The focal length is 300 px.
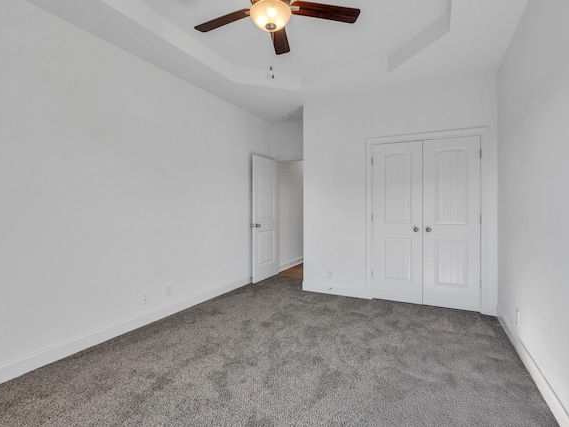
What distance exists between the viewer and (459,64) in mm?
2973

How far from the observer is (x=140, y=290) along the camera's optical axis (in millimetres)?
2998

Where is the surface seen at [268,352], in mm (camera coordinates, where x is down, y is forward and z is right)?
(1111, 2413, -126)

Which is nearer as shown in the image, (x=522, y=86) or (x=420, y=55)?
(x=522, y=86)

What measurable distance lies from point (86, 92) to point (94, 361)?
7.04 feet

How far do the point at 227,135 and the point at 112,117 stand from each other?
5.35 ft

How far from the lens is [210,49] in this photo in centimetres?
310

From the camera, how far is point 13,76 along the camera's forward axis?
212 cm

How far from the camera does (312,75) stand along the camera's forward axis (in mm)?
3639

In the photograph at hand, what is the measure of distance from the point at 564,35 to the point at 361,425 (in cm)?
233

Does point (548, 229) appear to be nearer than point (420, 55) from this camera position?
Yes

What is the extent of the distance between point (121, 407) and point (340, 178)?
10.4 ft

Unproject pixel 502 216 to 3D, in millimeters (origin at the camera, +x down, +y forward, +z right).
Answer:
(30, 2950, 2164)

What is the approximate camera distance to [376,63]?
10.8ft

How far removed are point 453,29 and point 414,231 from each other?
6.75ft

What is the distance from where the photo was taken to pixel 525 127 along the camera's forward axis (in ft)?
7.15

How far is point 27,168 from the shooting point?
2.18 m

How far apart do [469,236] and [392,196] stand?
94 centimetres

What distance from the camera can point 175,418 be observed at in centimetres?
166

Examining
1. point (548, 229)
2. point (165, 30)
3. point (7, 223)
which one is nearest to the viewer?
point (548, 229)

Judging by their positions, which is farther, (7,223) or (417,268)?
(417,268)

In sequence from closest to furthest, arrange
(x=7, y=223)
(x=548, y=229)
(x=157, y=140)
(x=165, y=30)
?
(x=548, y=229) → (x=7, y=223) → (x=165, y=30) → (x=157, y=140)

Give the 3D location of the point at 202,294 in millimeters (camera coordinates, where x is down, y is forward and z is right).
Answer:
(991, 3709, -1001)
